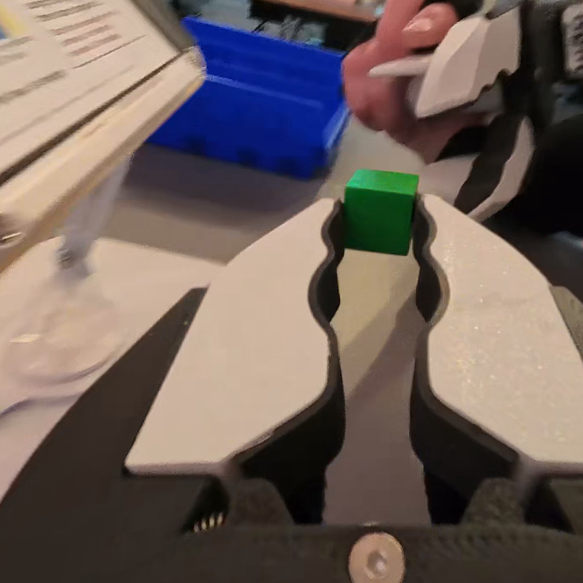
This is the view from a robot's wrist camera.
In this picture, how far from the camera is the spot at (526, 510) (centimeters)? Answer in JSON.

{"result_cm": 6.2}

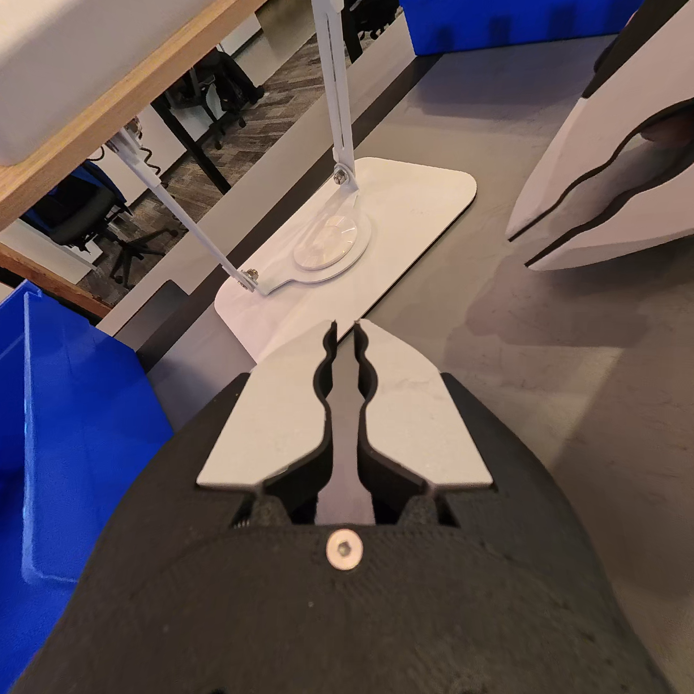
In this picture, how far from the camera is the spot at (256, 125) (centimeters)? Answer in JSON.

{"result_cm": 320.4}

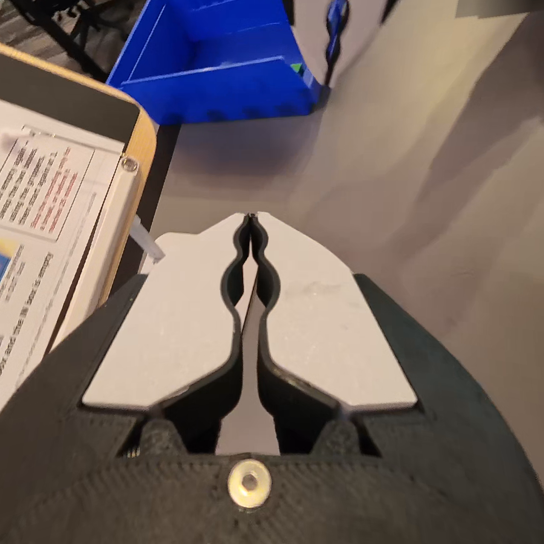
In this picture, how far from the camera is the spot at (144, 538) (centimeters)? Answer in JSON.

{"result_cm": 4.6}

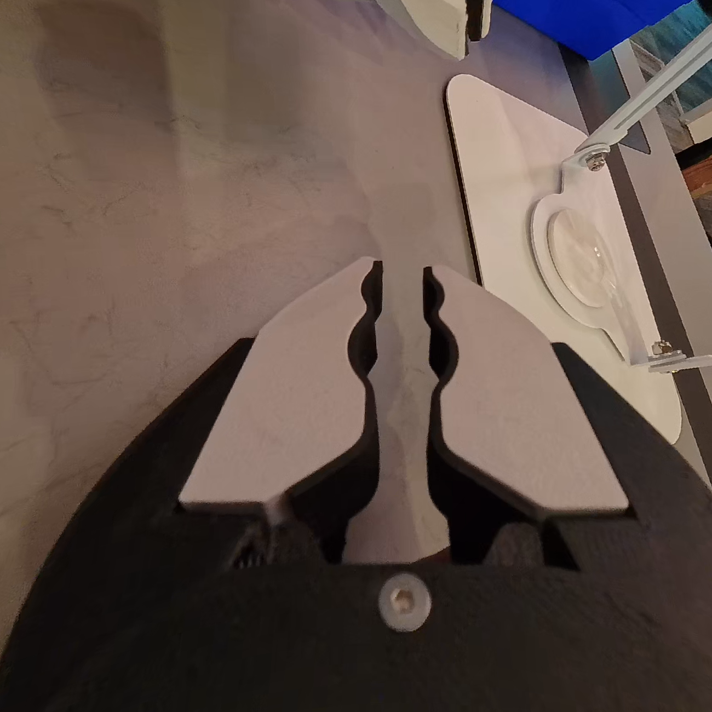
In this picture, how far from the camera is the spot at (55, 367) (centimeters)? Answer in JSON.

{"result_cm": 12.0}

